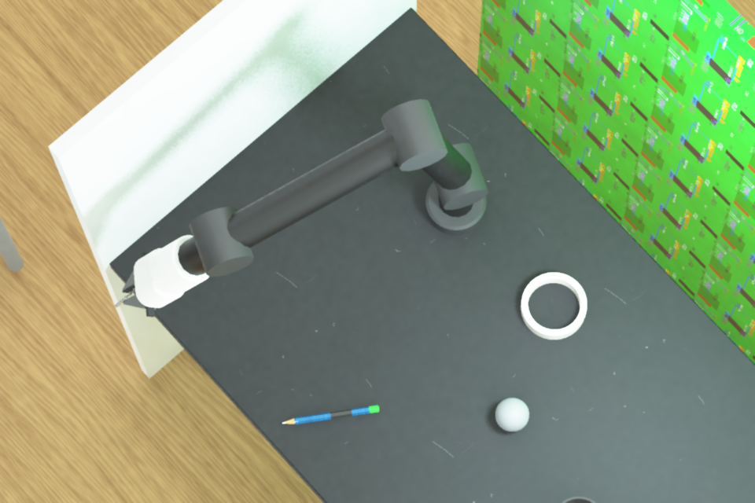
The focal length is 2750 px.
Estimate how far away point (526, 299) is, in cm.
393.5
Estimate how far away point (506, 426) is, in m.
3.874
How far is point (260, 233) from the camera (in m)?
3.633
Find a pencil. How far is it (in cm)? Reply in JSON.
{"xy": [333, 415], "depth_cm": 390.8}
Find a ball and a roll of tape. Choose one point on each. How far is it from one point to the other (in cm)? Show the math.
Ball: at (512, 414), depth ≈ 386.6 cm
Roll of tape: at (558, 280), depth ≈ 394.9 cm
Gap across the image ≈ 20.1 cm
Depth gap = 394.9 − 386.6 = 8.3 cm
Total distance = √(gap across the image² + depth gap²) = √(20.1² + 8.3²) = 21.7 cm
